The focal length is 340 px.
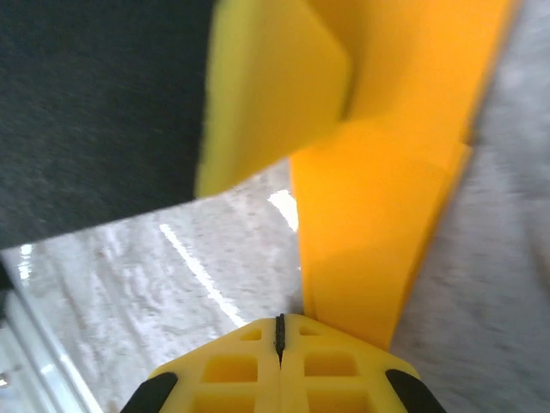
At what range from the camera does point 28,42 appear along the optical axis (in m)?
0.038

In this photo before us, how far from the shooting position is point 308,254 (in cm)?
8.8

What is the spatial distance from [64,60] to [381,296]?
7.5 centimetres

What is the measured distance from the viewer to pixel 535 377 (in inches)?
2.61

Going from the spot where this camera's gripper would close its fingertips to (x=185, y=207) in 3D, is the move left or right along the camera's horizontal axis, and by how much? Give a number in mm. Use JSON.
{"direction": "left", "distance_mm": 31}

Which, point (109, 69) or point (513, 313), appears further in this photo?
point (513, 313)

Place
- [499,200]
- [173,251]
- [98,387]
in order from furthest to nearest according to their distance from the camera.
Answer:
[98,387]
[173,251]
[499,200]

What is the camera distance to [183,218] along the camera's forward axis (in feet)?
0.371

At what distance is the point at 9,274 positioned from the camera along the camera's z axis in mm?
203

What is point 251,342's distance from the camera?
7.5cm

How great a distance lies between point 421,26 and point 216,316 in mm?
98

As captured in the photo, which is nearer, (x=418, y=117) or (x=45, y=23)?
(x=45, y=23)

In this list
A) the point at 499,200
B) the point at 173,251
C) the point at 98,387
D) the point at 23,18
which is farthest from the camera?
the point at 98,387

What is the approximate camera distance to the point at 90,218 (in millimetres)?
48

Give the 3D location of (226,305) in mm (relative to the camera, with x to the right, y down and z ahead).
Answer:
(-16, 32, 108)

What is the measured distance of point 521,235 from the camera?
0.210 ft

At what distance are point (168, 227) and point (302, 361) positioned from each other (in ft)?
0.230

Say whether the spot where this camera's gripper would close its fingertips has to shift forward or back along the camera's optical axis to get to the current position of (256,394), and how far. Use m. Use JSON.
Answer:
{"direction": "back", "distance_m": 0.036}

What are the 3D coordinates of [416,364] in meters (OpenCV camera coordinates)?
(0.033, 0.037, 0.078)

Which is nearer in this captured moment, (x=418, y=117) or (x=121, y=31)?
(x=121, y=31)

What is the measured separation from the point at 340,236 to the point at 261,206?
0.98 inches

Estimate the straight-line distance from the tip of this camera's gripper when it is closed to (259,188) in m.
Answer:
0.041

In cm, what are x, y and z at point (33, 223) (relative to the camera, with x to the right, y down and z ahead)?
(-3.4, 0.2, 4.7)

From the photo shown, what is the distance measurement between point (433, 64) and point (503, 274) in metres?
0.044

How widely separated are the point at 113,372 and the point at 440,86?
0.172 metres

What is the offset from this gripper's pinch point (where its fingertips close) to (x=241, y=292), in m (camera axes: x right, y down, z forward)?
(-0.012, -0.009, 0.011)

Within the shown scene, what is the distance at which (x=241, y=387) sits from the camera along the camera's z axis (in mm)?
59
